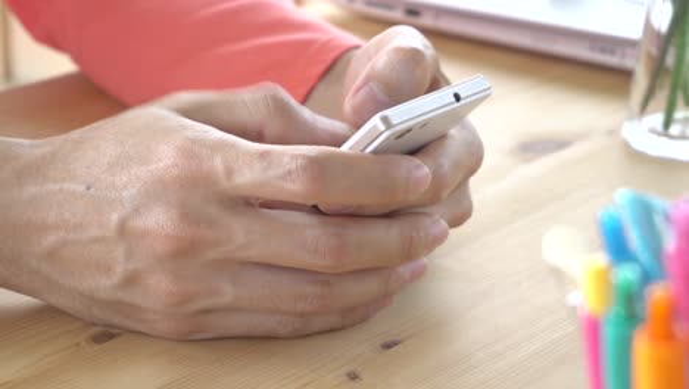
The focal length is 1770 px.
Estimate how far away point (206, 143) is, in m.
0.948
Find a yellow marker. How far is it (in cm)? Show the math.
Pixel: (596, 283)
Opposite edges: (595, 254), (596, 316)
Size in the image = sqrt((596 - 595)^2 + (316 - 254)^2) = 62 px
Actual size ≈ 2.4 cm
Depth = focal length * actual size / size in the image = 1770 * 2.4 / 62 = 68.5 cm
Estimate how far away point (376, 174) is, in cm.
94.1
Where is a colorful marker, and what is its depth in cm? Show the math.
Pixel: (644, 230)
Opposite edges: (632, 190), (658, 280)
Size in the image = sqrt((658 - 632)^2 + (280 - 190)^2) = 94 px
Actual size ≈ 3.7 cm
Depth = focal length * actual size / size in the image = 1770 * 3.7 / 94 = 69.7 cm
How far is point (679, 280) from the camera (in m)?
0.678
